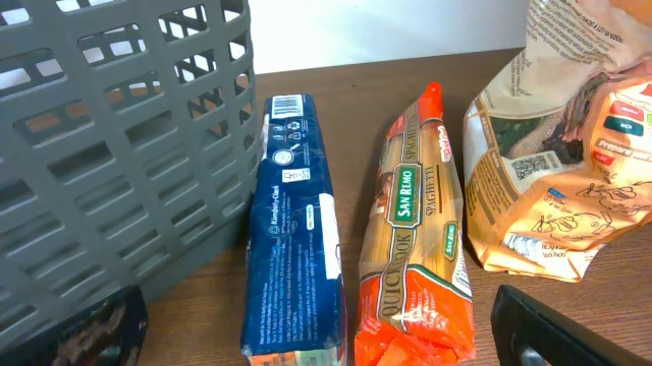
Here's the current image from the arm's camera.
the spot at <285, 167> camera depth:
26.9 centimetres.
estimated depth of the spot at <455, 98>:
48.7 centimetres.
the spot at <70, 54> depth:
13.2 centimetres.
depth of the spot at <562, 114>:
24.5 centimetres.
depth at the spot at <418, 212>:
26.2 centimetres.
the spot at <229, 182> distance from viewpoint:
25.2 centimetres.
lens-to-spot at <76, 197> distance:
16.6 centimetres.
